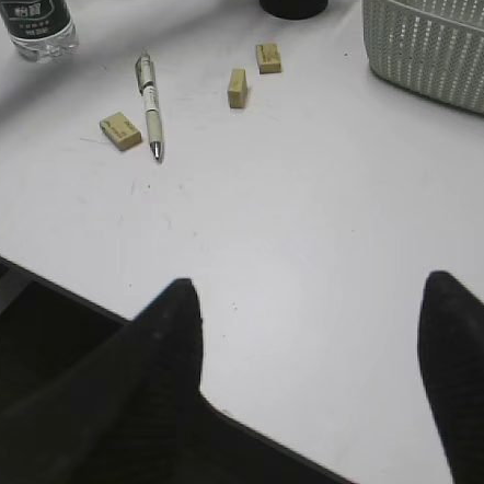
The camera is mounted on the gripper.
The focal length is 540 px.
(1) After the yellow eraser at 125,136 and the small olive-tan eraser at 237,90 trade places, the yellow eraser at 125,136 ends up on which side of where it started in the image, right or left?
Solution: right
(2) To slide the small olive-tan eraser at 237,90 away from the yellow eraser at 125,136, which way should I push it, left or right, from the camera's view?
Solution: right
